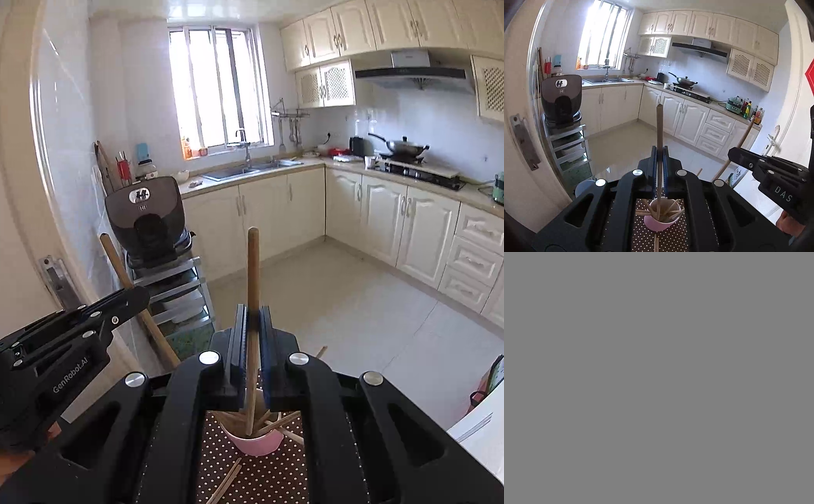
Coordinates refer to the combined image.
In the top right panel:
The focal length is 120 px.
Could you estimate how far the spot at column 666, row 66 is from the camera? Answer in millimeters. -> The camera is 2327mm from the spot at column 666, row 66.
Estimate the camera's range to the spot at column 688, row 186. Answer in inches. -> Its depth is about 2.6in.
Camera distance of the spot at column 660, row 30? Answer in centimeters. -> Depth: 177.3cm.
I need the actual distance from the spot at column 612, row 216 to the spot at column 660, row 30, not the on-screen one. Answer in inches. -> About 95.8in, straight-line.
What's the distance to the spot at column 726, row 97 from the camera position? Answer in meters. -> It's about 1.865m away.
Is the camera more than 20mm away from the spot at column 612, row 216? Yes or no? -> yes
